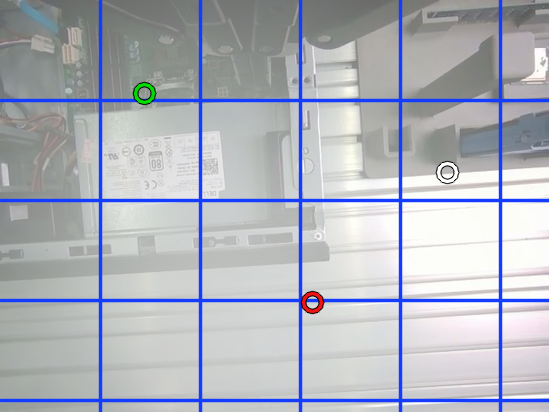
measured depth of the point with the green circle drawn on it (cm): 35.2
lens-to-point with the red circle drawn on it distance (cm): 37.8
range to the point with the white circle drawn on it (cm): 36.4
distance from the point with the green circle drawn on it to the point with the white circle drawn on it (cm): 33.3
